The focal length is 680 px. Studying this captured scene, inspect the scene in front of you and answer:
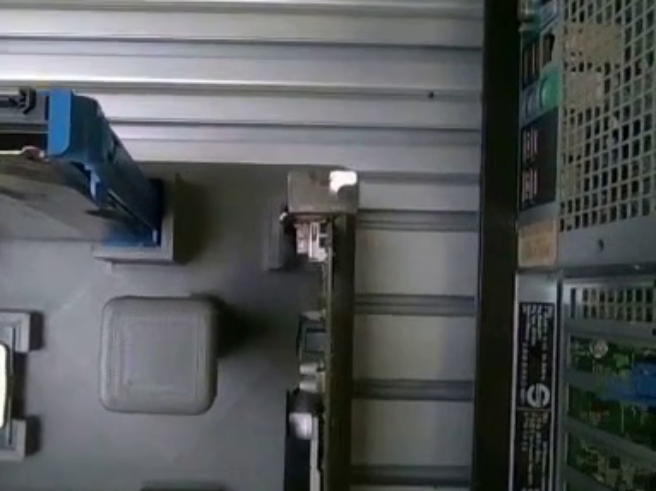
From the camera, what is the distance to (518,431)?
0.30 meters

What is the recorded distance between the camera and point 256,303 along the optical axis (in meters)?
0.31

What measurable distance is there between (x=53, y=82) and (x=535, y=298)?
0.800 ft

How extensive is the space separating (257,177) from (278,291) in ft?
0.18

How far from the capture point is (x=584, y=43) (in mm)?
256

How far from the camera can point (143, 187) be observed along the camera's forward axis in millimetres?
239

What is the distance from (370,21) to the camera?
0.33m

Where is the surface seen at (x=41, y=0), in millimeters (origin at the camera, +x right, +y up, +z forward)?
(-138, 119, 315)

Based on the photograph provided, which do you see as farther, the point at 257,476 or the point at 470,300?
the point at 470,300

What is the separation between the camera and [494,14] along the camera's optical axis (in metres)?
0.32

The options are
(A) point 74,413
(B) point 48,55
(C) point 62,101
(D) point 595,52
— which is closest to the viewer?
(C) point 62,101

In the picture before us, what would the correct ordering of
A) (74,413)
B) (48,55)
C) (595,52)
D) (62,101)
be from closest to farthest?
(62,101), (595,52), (74,413), (48,55)

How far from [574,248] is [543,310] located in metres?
0.06

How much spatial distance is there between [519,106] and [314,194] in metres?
0.16

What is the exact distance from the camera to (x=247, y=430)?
11.88 inches

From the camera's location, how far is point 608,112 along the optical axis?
23.6cm

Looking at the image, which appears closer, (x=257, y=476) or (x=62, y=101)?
(x=62, y=101)

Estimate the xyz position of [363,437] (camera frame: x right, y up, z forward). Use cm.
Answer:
(1.6, -8.9, 31.4)

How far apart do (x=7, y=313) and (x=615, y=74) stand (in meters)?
0.26

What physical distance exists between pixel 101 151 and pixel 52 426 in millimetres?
183

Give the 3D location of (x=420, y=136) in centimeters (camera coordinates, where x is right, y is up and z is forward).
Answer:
(4.3, 5.2, 32.8)

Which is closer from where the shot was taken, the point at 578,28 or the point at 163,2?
the point at 578,28

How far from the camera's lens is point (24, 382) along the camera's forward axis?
291mm
